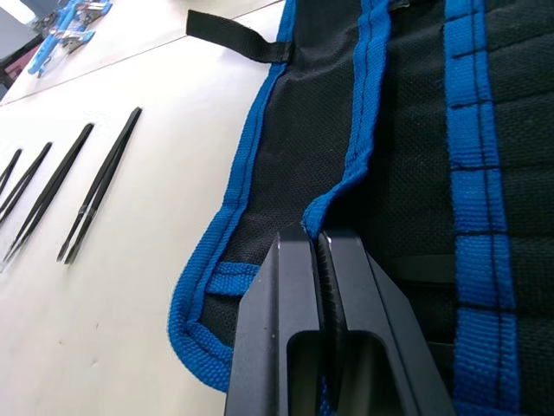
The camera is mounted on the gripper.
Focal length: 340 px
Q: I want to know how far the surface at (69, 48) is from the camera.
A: 461 mm
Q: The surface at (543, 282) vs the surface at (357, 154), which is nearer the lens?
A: The surface at (543, 282)
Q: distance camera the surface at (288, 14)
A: 190 mm
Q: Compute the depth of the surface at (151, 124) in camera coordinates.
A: 234 mm
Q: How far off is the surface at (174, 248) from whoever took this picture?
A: 154 mm
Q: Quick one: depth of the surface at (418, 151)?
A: 103 mm
